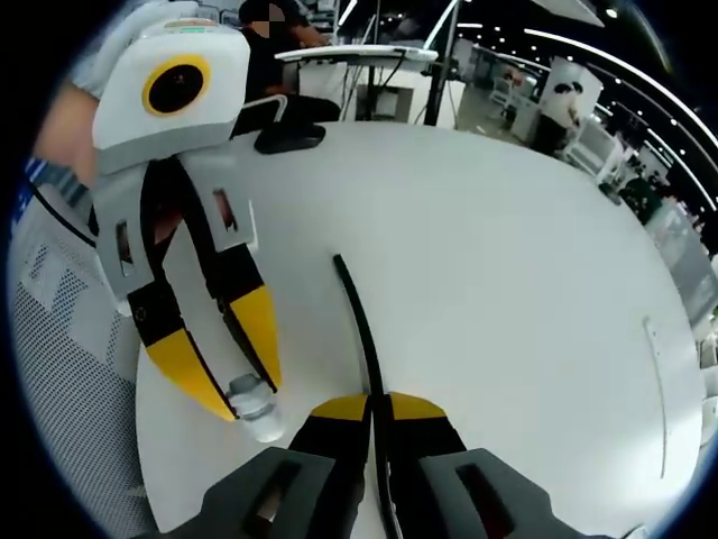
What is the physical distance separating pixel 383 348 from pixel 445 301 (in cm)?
5.7

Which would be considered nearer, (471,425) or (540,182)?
(471,425)

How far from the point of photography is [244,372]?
12.0 centimetres

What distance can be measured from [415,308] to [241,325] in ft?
0.351

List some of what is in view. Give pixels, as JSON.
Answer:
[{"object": "cable", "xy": [364, 325]}]

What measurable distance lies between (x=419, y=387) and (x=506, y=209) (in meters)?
0.225

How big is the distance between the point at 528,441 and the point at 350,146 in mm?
365

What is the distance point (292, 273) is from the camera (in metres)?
0.163

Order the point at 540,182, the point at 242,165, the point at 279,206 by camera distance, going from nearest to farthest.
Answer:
the point at 279,206 < the point at 242,165 < the point at 540,182

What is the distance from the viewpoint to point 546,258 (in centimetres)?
19.8

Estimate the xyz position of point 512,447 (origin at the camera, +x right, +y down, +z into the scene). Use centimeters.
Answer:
(8.9, 10.6, 10.1)

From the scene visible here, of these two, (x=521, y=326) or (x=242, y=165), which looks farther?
(x=242, y=165)

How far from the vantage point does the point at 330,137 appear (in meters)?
0.302

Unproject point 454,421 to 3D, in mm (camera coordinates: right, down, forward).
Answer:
(49, 82, 113)

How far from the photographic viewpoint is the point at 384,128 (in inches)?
13.33

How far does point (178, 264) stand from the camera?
15.8cm

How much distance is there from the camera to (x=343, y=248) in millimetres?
179

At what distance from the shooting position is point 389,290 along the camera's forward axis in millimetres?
161
